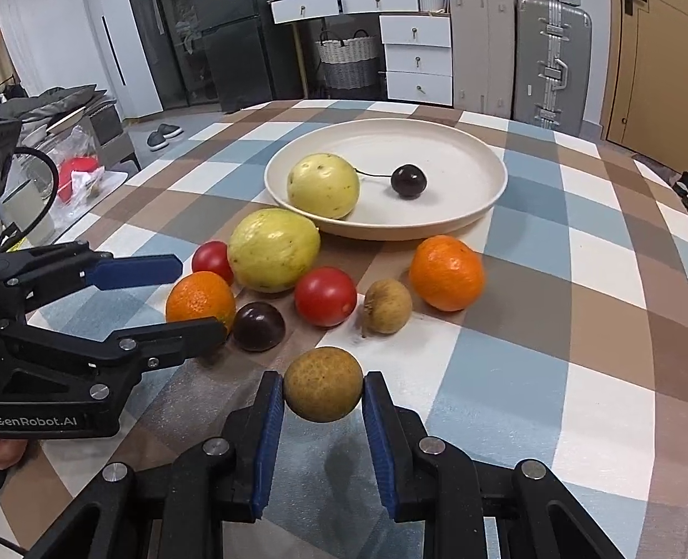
Along the viewing direction, how far away is the spot at pixel <94, 263>, in cm? No need to be exact. Answer in a sentence.

In camera coordinates, the spot at pixel <94, 263> has a depth of 15 centimetres.

Along the viewing direction, how far away is the spot at pixel <159, 452>, in cm? No need to be exact. Answer in a sentence.

In camera coordinates, the spot at pixel <159, 452> has a depth of 13 centimetres.

Along the viewing direction, how far away is the spot at pixel <228, 120>, in cm? No need to be exact. Answer in a sentence.

In camera coordinates, the spot at pixel <228, 120> has a depth of 49 centimetres.

